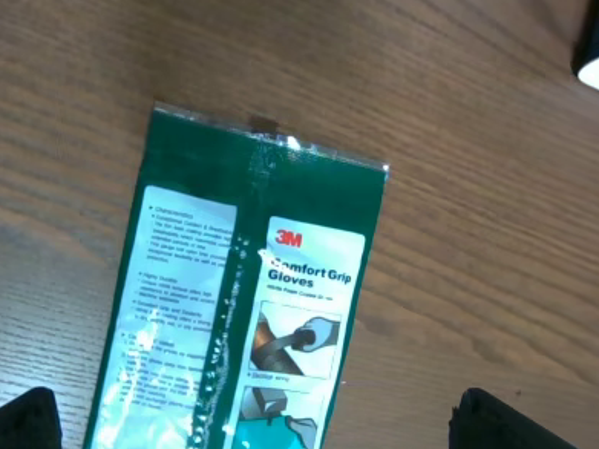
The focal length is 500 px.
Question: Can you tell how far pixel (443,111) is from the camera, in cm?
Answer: 32.6 centimetres

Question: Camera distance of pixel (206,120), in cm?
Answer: 27.7 centimetres

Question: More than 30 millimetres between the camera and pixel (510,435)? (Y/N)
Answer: Y

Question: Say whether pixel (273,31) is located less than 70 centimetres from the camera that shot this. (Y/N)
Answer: Y

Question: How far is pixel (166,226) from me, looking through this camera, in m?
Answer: 0.262 metres

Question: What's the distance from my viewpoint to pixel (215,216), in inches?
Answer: 10.6 inches

